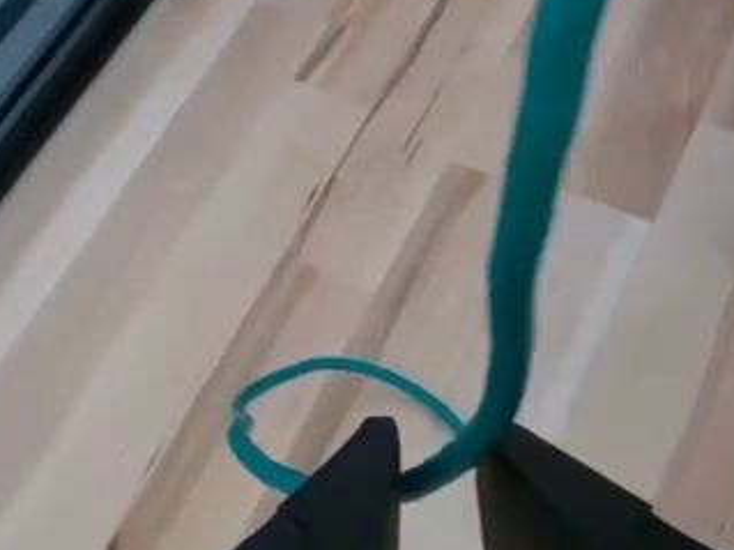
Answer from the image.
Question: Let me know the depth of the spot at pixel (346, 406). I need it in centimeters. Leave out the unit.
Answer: 28

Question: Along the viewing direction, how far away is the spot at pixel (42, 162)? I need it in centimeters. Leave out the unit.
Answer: 36

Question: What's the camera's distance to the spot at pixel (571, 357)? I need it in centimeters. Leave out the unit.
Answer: 28

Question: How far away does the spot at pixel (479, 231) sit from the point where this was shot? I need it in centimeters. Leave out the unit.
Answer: 31

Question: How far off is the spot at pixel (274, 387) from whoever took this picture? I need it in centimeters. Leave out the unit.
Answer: 29

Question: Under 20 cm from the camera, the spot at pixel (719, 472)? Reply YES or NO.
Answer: NO

